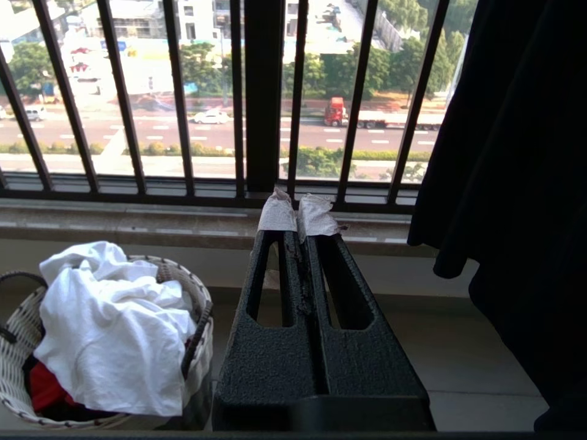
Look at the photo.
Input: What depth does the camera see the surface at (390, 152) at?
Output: 1.021 meters
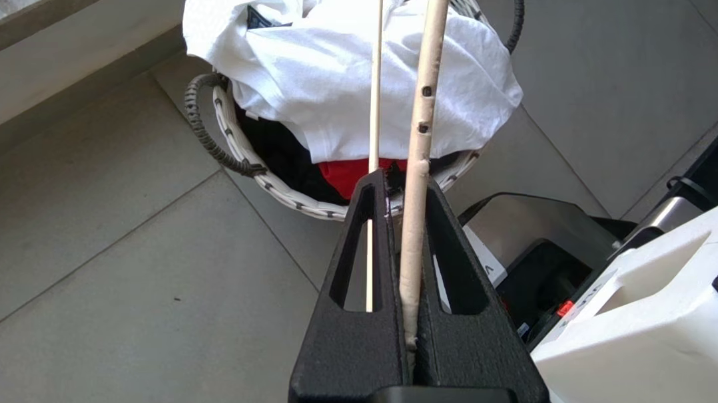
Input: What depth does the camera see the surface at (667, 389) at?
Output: 0.265 meters
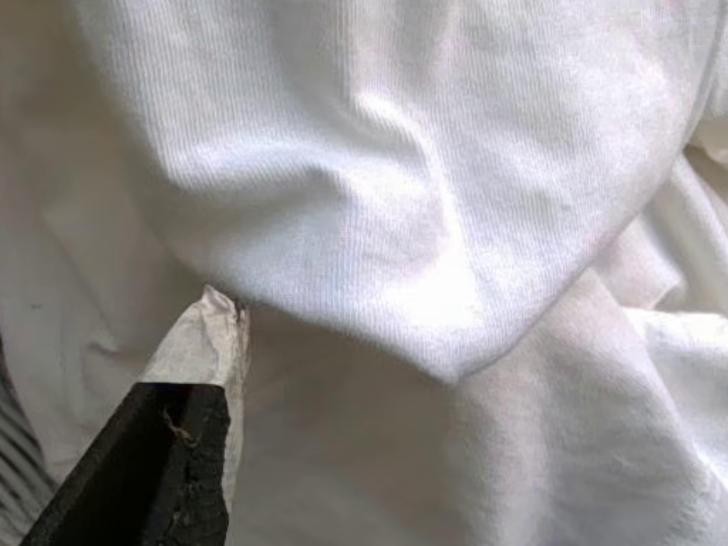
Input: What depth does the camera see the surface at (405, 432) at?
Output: 0.195 meters
